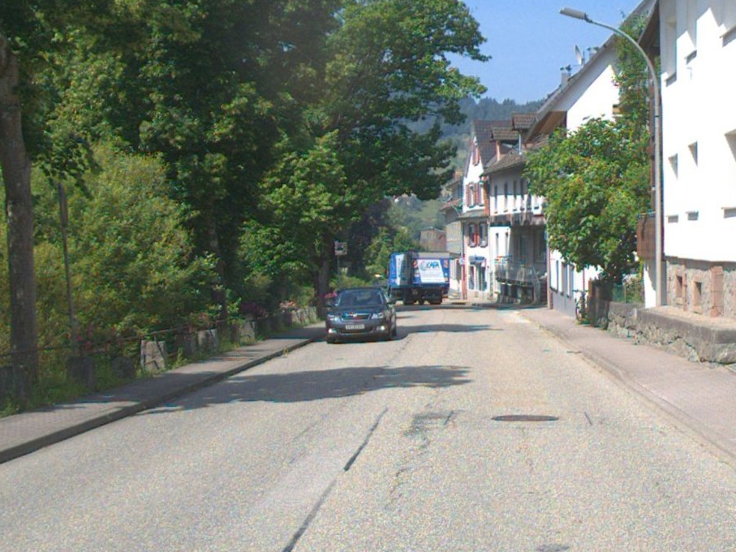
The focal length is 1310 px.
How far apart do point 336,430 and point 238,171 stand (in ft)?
74.3

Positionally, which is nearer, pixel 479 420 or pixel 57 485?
pixel 57 485

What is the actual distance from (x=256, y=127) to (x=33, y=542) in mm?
28071

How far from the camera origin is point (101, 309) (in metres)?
26.0

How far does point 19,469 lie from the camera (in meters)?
12.6

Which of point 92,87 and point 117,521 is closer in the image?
point 117,521

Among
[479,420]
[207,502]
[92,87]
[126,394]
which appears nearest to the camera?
[207,502]

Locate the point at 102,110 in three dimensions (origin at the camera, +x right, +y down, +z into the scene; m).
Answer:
(-6.59, -3.95, 34.07)

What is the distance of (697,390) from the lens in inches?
713

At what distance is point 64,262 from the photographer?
993 inches

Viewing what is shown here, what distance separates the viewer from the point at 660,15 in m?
30.6

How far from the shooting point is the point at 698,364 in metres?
21.6

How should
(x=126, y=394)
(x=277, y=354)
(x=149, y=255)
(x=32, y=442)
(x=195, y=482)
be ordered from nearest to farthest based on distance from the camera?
(x=195, y=482) → (x=32, y=442) → (x=126, y=394) → (x=149, y=255) → (x=277, y=354)

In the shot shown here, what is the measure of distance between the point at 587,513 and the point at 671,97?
864 inches

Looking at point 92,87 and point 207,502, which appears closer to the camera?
point 207,502

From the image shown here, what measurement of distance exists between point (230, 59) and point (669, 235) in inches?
509

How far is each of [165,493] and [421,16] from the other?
52815 mm

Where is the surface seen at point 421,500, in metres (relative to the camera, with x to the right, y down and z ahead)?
(0.39, 1.56, 9.58)

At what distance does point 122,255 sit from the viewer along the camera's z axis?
90.1 feet

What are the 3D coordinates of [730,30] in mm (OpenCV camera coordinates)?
(6567, -4264, 23245)

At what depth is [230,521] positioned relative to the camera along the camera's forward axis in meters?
8.98

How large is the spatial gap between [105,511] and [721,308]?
16442 millimetres

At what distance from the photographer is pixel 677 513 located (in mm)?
8907
